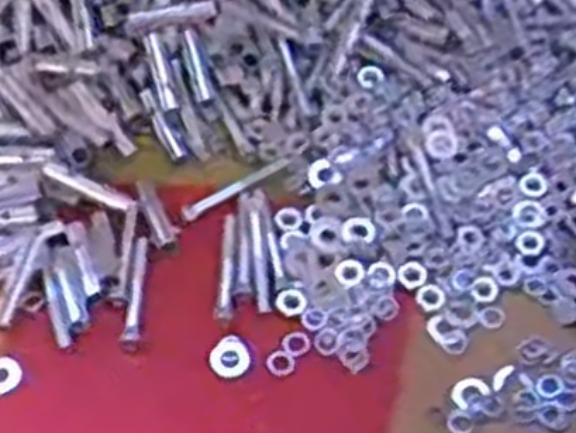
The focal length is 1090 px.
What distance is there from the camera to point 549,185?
20.55 inches

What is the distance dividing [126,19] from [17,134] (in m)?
0.081

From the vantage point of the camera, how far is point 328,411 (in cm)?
46.8

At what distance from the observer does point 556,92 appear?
538 millimetres

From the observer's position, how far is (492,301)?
498 mm

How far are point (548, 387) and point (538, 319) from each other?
0.116ft

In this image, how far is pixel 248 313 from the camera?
495mm

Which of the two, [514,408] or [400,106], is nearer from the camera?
[514,408]

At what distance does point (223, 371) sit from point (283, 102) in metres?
0.144

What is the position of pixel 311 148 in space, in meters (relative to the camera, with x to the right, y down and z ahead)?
(0.012, -0.033, 0.536)

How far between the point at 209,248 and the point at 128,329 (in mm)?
53

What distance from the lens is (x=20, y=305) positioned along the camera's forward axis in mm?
504

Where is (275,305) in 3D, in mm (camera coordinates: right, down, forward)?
(-6, 40, 498)

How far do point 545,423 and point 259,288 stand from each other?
14.1 cm

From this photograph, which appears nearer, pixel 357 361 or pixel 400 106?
pixel 357 361

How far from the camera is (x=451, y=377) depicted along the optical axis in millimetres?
480

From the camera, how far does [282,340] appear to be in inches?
19.28

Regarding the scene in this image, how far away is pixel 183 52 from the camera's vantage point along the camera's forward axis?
0.558m

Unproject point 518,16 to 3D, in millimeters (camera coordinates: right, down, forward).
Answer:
(120, -104, 563)

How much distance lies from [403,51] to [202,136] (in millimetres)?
110

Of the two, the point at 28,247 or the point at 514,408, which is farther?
the point at 28,247
